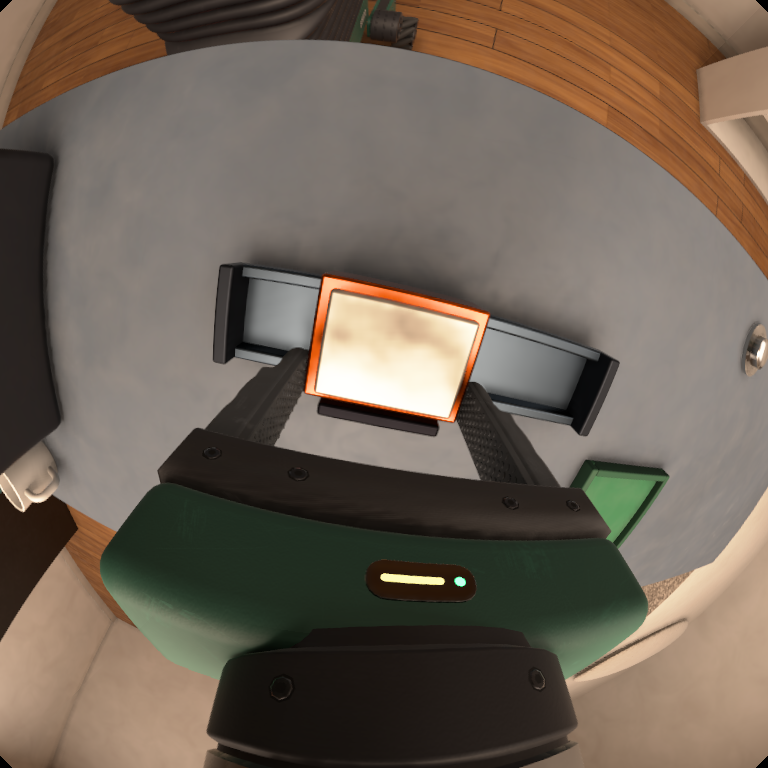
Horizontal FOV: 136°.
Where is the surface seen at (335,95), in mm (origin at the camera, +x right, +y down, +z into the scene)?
(-31, -187, 148)

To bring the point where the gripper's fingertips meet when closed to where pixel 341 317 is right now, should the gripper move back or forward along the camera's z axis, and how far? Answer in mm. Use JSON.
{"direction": "back", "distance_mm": 33}

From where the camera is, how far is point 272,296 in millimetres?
190

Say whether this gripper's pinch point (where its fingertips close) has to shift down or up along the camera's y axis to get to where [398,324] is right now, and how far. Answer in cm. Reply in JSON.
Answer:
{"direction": "up", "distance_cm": 2.9}

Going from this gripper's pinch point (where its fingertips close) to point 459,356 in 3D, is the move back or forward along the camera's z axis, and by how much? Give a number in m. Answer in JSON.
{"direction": "back", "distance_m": 0.025}

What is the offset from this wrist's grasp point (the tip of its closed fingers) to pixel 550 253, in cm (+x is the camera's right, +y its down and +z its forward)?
(11.4, -9.0, 0.3)

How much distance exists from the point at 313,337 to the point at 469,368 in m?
0.085

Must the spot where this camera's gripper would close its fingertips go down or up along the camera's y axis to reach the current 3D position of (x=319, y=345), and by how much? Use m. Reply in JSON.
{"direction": "up", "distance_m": 0.020}

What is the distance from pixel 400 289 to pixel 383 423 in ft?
0.239

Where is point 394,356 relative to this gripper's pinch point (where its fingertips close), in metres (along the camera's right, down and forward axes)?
(0.005, -0.014, -0.025)

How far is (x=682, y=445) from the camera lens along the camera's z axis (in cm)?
25.8

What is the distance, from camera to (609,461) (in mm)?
259

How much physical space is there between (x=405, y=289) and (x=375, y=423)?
0.243 ft

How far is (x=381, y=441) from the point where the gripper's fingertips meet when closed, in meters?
0.074

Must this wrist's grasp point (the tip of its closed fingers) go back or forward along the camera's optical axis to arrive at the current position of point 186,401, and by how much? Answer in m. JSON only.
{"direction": "forward", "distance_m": 0.046}

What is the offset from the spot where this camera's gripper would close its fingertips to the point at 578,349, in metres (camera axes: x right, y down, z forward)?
(0.130, -0.023, 0.003)

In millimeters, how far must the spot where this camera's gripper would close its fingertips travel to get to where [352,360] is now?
32

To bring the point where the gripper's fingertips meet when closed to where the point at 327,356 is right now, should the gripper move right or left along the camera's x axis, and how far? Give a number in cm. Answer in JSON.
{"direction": "left", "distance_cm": 2.9}

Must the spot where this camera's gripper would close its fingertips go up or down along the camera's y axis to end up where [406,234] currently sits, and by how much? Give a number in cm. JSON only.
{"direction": "up", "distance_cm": 9.4}

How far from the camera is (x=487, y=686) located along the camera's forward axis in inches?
0.95
